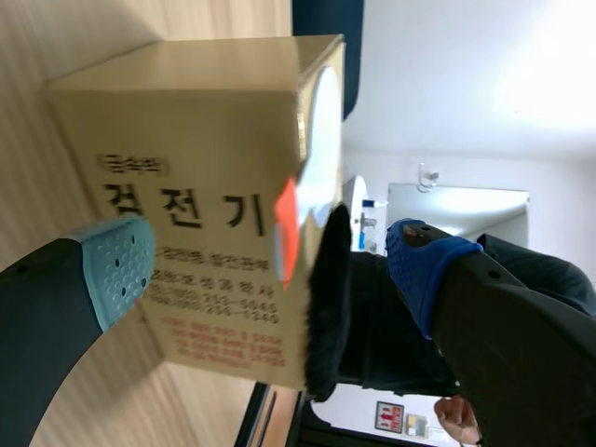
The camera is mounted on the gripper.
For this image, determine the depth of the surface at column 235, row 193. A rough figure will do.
14 cm.
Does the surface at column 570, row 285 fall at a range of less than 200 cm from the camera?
Yes.
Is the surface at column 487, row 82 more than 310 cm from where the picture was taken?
No.
